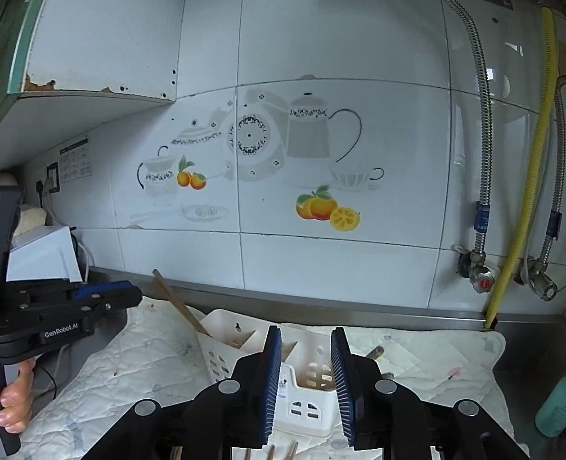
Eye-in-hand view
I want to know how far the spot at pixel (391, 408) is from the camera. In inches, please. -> 2.4in
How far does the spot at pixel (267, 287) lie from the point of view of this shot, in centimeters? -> 48.9cm
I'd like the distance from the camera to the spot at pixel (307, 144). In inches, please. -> 15.9in
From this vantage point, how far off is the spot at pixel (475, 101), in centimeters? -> 30.8cm
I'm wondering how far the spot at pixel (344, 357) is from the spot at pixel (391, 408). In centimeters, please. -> 3.2cm
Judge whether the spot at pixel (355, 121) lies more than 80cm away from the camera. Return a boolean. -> false
